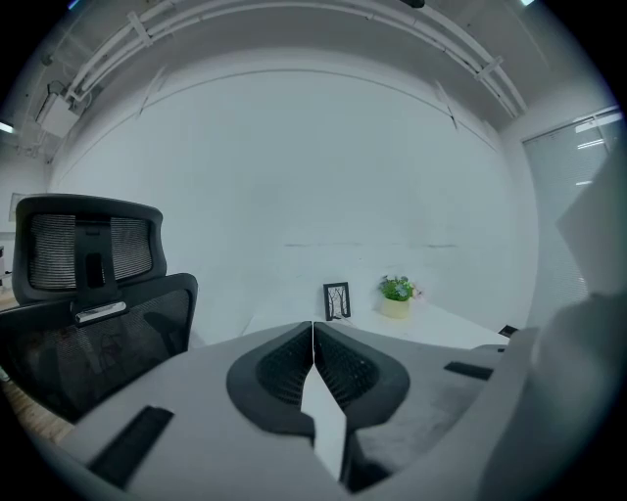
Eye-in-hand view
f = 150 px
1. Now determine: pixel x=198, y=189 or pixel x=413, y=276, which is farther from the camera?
pixel x=413, y=276
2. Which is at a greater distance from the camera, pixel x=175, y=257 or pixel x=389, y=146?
pixel x=389, y=146
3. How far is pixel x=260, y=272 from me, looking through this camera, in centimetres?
59.9 centimeters
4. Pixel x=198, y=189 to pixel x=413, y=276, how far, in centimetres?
114.2 centimeters
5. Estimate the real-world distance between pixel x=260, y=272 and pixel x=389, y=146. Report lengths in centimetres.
91.7 centimeters
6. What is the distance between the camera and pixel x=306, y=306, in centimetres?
61.6 centimeters
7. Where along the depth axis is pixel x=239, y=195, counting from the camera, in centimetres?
58.7 centimeters
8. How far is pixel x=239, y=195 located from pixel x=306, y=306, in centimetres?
56.8 centimeters
